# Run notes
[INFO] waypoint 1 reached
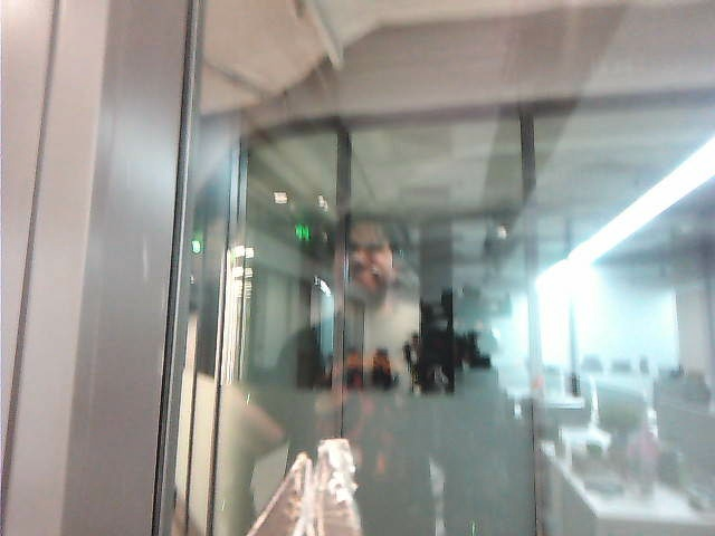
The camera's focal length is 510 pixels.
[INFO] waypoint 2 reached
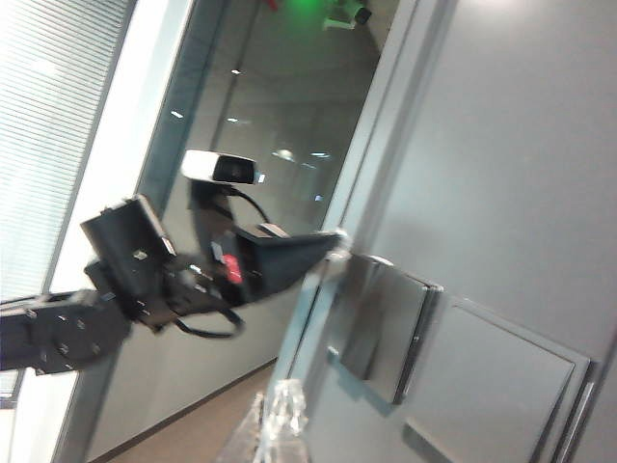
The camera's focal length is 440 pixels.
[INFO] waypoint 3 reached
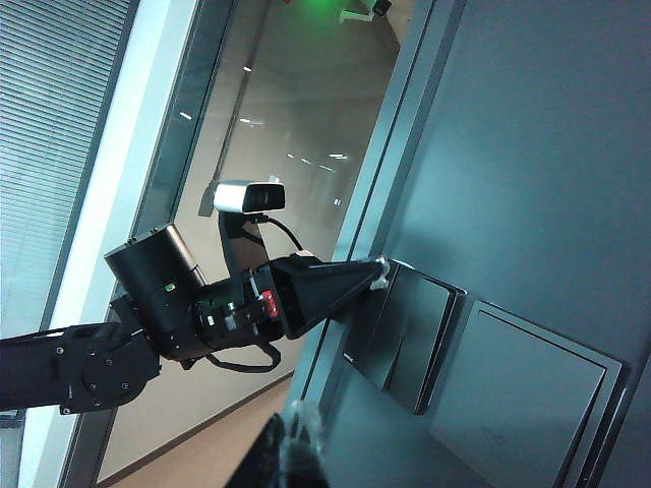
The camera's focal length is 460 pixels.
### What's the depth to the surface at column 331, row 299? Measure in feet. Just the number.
1.1

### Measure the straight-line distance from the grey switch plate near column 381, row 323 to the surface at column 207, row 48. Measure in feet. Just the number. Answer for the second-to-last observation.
4.4

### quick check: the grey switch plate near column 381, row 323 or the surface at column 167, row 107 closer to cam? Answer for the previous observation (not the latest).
grey switch plate near column 381, row 323

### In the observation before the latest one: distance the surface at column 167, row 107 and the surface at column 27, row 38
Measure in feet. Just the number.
1.2

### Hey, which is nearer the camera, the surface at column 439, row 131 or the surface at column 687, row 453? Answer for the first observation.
surface at column 687, row 453

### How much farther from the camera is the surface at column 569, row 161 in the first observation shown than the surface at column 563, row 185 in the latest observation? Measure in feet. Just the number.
7.7

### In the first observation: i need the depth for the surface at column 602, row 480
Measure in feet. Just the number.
7.6

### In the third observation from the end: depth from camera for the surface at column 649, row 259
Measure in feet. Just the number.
8.0

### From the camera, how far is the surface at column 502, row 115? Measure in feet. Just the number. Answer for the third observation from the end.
8.8

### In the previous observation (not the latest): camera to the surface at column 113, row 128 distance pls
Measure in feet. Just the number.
4.2

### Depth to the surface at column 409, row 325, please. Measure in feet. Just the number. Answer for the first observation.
8.9

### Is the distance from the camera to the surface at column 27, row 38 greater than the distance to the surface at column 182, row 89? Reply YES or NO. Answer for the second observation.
NO.

